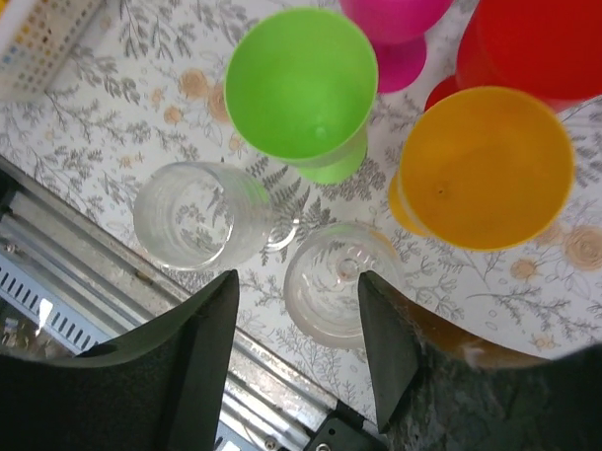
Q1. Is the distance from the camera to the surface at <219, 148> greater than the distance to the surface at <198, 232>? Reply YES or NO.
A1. YES

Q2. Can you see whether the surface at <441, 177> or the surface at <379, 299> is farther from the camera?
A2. surface at <441, 177>

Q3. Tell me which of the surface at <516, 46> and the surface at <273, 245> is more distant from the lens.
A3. surface at <273, 245>

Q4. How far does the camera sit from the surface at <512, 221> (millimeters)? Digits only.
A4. 206

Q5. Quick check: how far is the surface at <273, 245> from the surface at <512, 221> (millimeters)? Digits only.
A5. 224

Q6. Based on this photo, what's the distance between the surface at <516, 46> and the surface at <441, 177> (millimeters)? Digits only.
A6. 100

